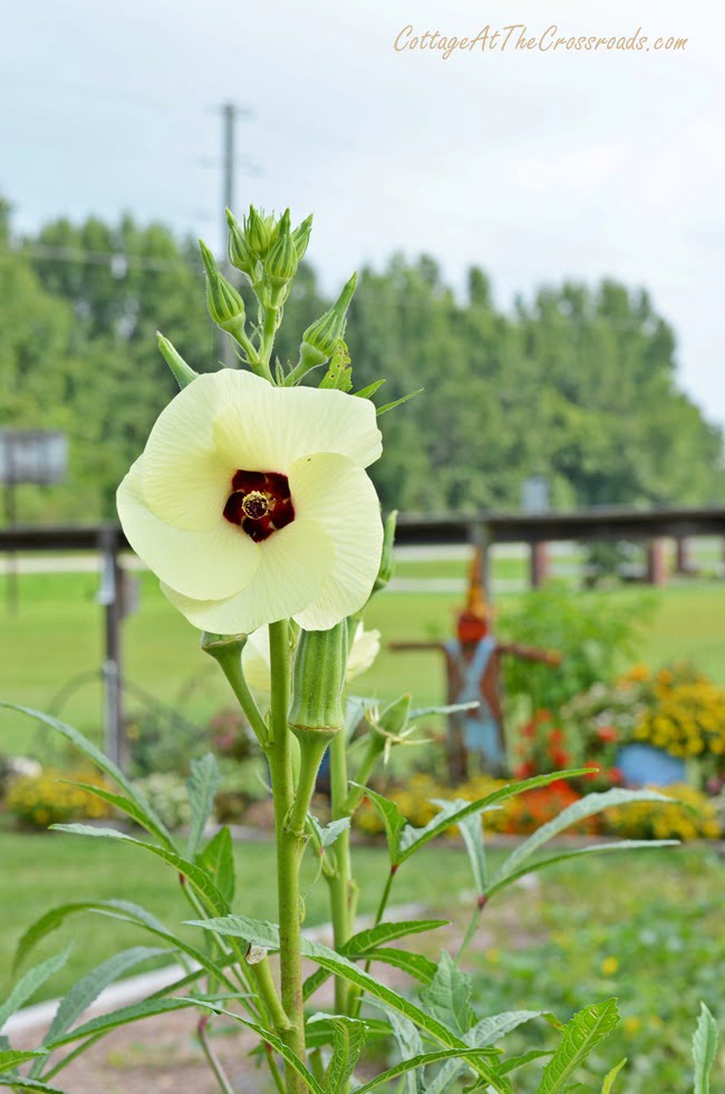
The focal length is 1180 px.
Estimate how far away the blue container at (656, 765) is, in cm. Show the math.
Edges: (616, 765), (685, 765)
True span: about 32.3 cm
Span in pixels = 685 - 616 = 69 px
Depth = focal length * true span / span in pixels = 1180 * 32.3 / 69 = 552.4 cm
